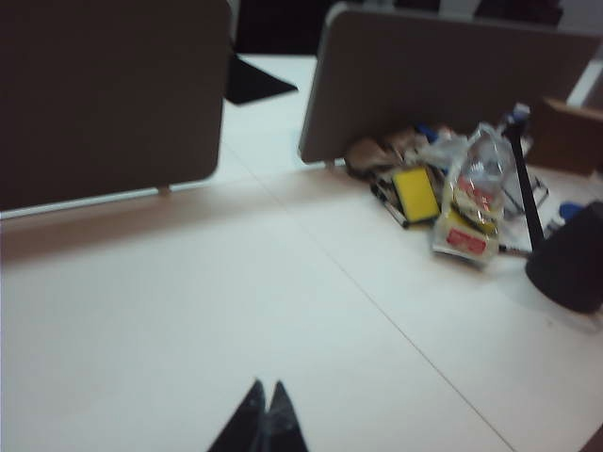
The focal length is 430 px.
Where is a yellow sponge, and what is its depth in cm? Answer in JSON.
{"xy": [411, 183], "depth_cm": 90.3}
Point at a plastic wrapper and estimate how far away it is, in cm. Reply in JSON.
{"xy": [465, 231], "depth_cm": 80.7}
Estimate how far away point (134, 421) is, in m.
0.471
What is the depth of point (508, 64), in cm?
105.2
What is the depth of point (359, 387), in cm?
56.6
